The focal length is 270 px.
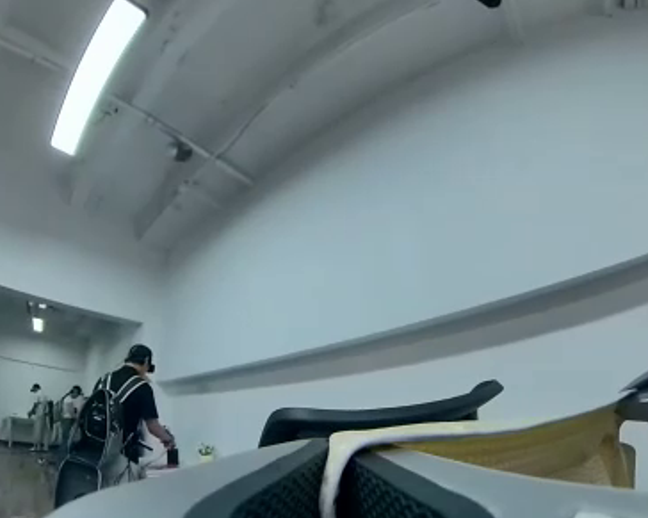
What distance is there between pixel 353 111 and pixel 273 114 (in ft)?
1.90

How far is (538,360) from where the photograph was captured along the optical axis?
2.727 ft

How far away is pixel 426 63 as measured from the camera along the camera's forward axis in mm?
1573

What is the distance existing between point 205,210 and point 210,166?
0.63 metres

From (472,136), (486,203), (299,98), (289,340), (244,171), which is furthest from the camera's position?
(244,171)

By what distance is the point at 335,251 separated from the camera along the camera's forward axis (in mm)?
1541

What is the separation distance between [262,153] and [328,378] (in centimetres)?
182.8

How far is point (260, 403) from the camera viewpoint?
1646 millimetres

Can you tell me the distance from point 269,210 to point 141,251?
6.616 feet

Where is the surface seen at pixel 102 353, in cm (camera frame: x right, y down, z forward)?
(-358.3, 138.5, 346.7)

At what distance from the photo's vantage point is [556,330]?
82.7 cm

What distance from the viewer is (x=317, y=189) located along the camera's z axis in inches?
71.75

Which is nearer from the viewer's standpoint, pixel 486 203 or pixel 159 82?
pixel 486 203

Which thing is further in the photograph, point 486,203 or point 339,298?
point 339,298

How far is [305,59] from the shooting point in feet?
5.55

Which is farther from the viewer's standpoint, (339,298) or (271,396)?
(271,396)

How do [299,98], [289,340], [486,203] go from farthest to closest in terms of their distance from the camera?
[299,98]
[289,340]
[486,203]

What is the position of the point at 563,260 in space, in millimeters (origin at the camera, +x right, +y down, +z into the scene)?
(910, -24, 826)

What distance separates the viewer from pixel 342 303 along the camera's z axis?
1386 mm

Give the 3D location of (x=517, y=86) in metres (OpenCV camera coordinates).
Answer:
(1.025, -0.983, 1.181)

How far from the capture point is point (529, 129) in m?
1.07

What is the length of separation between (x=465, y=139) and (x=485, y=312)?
34.92 inches

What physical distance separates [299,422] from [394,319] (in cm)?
103.0
